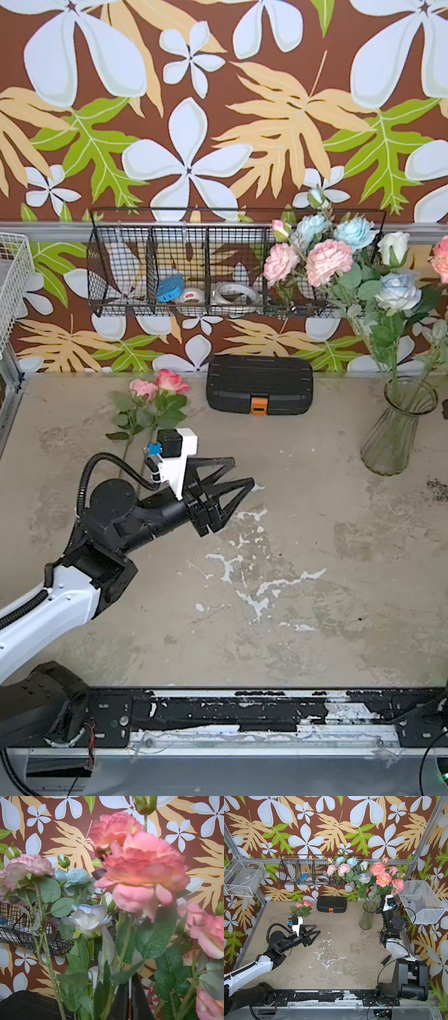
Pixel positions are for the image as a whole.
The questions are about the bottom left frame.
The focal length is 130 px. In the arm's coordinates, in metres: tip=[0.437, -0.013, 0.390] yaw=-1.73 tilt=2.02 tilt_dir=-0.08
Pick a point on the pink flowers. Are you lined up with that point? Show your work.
Pink flowers: pixel (142, 873)
Where the gripper would land if lowered straight down: (129, 979)
Offset right in the image ~ -0.003 m
Offset up in the image ~ -0.019 m, ignoring height (the point only appears above the landing spot because of the viewpoint)
Image right, in the arm's axes = (cos(yaw), sin(yaw)) = (cos(-1.73), sin(-1.73)) = (-0.159, -0.987)
Image up, in the arm's axes = (-sin(yaw), cos(yaw)) = (0.987, -0.159)
Move = offset right * image right + offset up * image up = -0.003 * (-0.159, -0.987) + (-0.019) * (0.987, -0.159) = (-0.018, 0.006) m
Target = tip + move = (0.437, -0.013) + (-0.018, 0.006) = (0.419, -0.007) m
Distance to move = sqrt((-0.018)**2 + 0.006**2) = 0.019 m
Lined up (within 0.02 m)? 0.019 < 0.02, so yes
